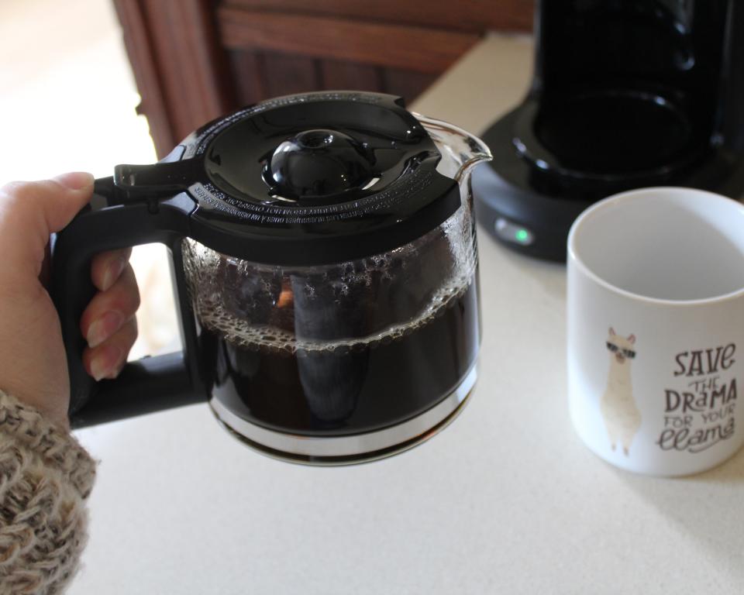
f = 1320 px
Q1. How much distance lies between the glass coffee carafe near column 300, row 275 and the black carafe lid near column 304, row 180, point to point? Reply in plain English.
A1. Around 3.7 cm.

Q2. need width of the glass coffee carafe near column 300, row 275
Reply in plain English.
A2. Just about 17.1 cm.

Q3. What would a ruler say the black carafe lid near column 304, row 180 is, lengthwise? Reply in plain English.
A3. Around 13.2 cm long.

Q4. i need the depth for the black carafe lid near column 304, row 180
Reply in plain English.
A4. It's roughly 51.4 cm from the lens.

